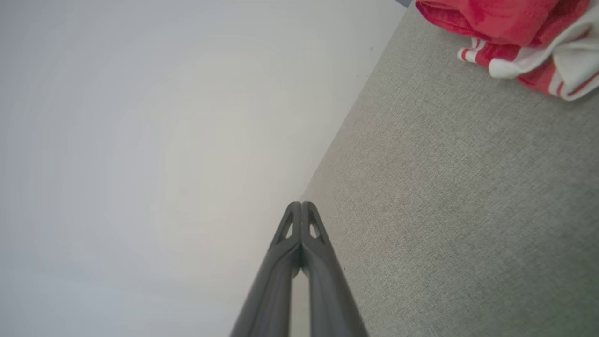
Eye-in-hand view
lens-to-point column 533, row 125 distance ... 12.5 centimetres
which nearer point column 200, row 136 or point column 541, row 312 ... point column 541, row 312
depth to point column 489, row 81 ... 15.7 centimetres
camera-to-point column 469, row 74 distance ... 17.6 centimetres
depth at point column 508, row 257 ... 12.1 centimetres
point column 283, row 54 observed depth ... 53.2 centimetres
